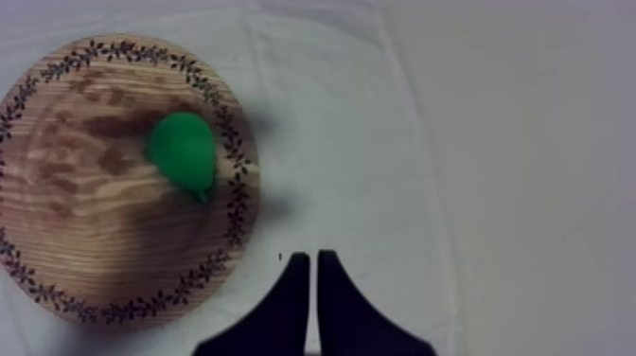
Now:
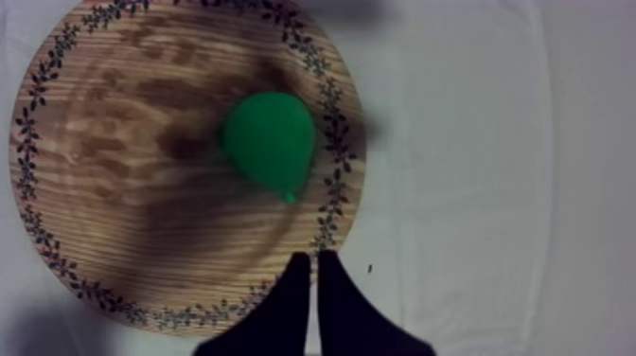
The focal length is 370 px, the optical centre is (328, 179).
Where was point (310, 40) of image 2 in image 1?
[207, 79]
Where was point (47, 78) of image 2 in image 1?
[13, 117]
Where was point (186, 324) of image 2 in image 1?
[130, 317]
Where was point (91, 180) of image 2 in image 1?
[47, 197]
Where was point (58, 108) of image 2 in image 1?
[21, 140]
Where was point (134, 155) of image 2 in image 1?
[81, 175]
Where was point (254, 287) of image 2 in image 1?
[183, 277]
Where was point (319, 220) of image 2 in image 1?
[228, 214]
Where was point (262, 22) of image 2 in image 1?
[171, 70]
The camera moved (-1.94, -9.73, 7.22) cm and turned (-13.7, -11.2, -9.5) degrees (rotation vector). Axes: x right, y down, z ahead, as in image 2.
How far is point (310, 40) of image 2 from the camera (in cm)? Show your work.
Same point in image 1: (207, 79)
Lens distortion: too large to triangulate
Depth by eye ≈ 27.5 cm
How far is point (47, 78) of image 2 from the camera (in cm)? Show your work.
Same point in image 1: (13, 117)
Lens distortion: too large to triangulate
Depth by eye ≈ 22.4 cm
